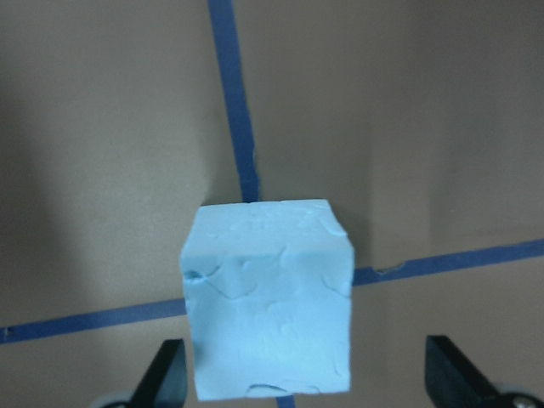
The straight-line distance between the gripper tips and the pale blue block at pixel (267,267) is 0.046 m.
